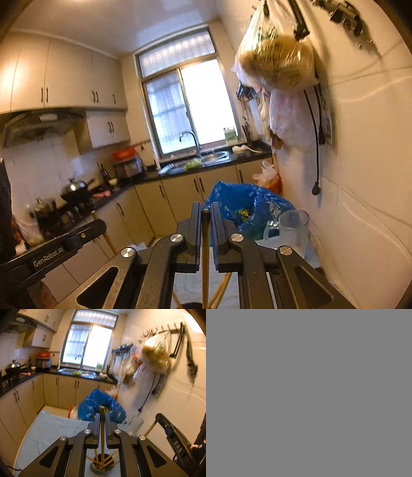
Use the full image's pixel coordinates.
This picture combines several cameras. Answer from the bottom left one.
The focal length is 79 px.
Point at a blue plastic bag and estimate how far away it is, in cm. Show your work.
Pixel: (98, 404)
Edges: (79, 403), (122, 407)
Size in pixels = sqrt((122 - 79)**2 + (407 - 403)**2) = 43 px
Real size ~ 41.7 cm
Distance = focal length * real size / size in pixels = 79 * 41.7 / 43 = 76.6 cm
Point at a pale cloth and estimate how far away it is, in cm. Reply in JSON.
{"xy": [51, 431], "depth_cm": 34.6}
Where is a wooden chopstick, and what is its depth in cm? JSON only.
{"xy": [102, 433], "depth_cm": 11.9}
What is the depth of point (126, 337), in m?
1.257
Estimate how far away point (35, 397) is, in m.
1.031
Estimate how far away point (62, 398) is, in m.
1.431
